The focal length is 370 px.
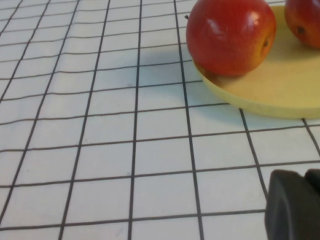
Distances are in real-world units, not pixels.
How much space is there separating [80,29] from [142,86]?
0.17 meters

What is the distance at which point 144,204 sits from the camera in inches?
10.75

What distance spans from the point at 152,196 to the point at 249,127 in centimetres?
10.5

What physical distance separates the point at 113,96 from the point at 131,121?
0.05 m

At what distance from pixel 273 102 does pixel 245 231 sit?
5.28 inches

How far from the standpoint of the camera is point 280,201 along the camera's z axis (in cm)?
10.1

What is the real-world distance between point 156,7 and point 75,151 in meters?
0.28

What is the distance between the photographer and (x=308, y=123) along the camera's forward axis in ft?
1.03

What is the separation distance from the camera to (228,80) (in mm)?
364

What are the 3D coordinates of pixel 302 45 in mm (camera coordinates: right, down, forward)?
(150, -79, 395)

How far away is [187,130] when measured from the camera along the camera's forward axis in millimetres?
325

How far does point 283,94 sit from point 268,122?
0.04m

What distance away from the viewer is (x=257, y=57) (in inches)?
13.35

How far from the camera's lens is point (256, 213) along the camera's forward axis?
256 millimetres

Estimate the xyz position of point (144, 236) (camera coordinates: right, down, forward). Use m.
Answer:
(-0.010, 0.080, 0.253)

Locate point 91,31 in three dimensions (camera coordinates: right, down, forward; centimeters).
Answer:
(-9.0, -11.6, 48.6)

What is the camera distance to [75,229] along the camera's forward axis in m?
0.26

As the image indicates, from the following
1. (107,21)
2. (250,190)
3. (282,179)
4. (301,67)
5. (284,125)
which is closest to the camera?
(282,179)

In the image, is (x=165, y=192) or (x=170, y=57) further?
(x=170, y=57)

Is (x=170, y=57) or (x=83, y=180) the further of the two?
(x=170, y=57)

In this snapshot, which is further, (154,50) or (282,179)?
(154,50)

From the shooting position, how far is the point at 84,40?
18.47 inches

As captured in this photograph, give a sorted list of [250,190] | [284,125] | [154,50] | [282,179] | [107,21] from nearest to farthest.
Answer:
[282,179] < [250,190] < [284,125] < [154,50] < [107,21]
